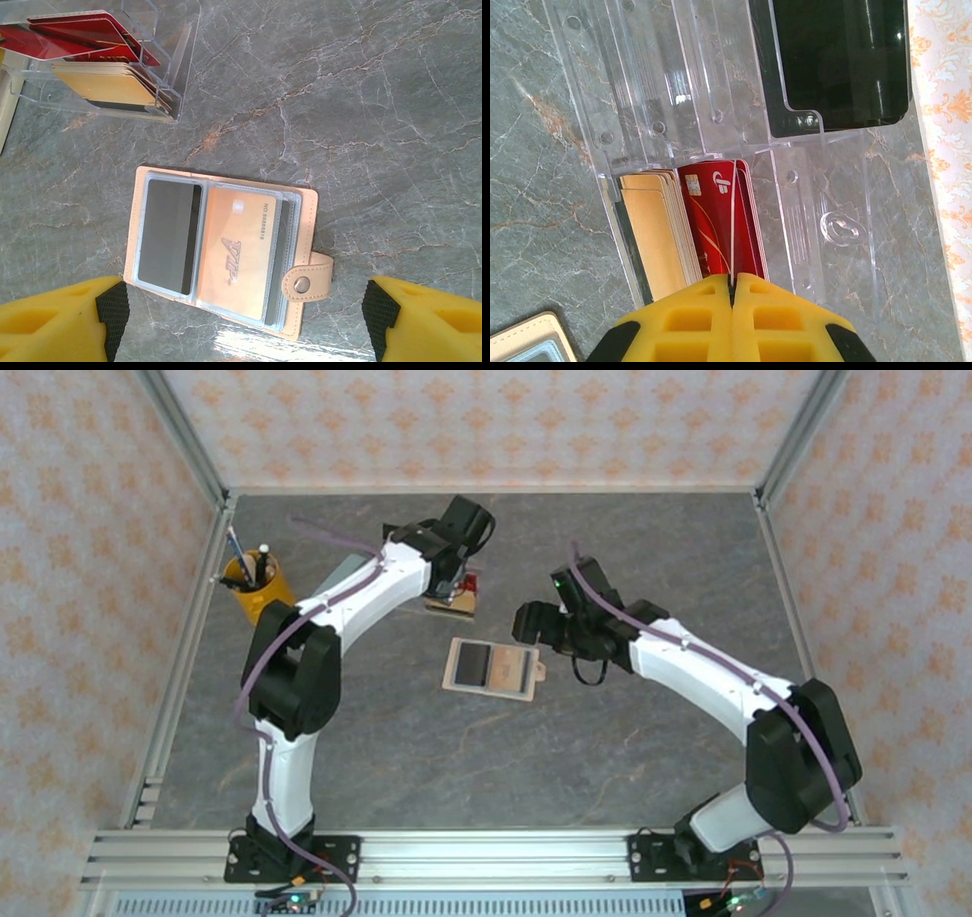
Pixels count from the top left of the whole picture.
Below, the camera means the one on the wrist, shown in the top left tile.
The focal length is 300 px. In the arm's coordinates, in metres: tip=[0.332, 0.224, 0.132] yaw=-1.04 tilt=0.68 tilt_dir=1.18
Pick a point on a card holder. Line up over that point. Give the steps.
Card holder: at (218, 253)
Going straight down, the gripper lands at: (320, 241)
Offset right in the image ≈ -0.073 m
Offset up in the image ≈ -0.010 m
Image right, in the arm's axes = (cos(yaw), sin(yaw)) = (cos(-1.04), sin(-1.04)) = (0.506, -0.862)
Image up, in the arm's axes = (-sin(yaw), cos(yaw)) = (0.862, 0.506)
Move = offset right × image right + offset up × image up = -0.073 × (0.506, -0.862) + (-0.010) × (0.862, 0.506) = (-0.046, 0.058) m
Target = tip + move = (0.332, 0.224) + (-0.046, 0.058) = (0.286, 0.282) m
Distance to move = √((-0.046)² + 0.058²) = 0.074 m
Lined up before the move (within 0.02 m)? 0.074 ≥ 0.02, so no
